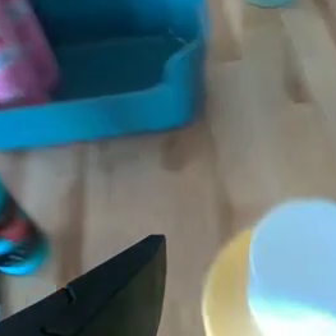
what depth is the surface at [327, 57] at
approx. 354 mm

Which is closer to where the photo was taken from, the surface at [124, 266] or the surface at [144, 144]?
the surface at [124, 266]

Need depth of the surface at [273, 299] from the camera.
approx. 74 mm

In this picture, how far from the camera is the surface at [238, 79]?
approx. 353 mm

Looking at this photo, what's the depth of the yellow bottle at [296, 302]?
approx. 73 mm

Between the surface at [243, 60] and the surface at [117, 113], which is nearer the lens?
the surface at [117, 113]

